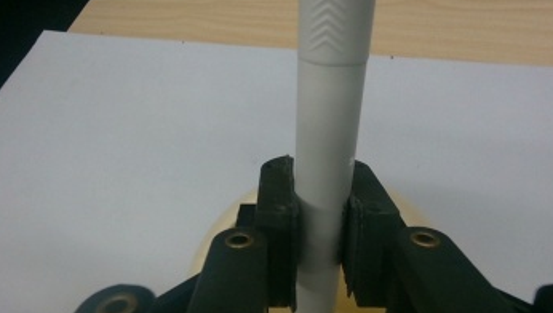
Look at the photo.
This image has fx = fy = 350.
point column 82, row 200 distance from lens: 28.3 cm
point column 515, row 291-point column 401, row 63 closer to camera: point column 515, row 291
nearer the camera, point column 497, row 138 or point column 491, row 47: point column 497, row 138
nearest pick (point column 168, row 269, point column 246, row 59): point column 168, row 269
dist point column 491, row 47 to point column 401, row 63: 7.8 cm
Euclidean distance point column 497, row 138 to point column 82, row 200: 30.9 cm
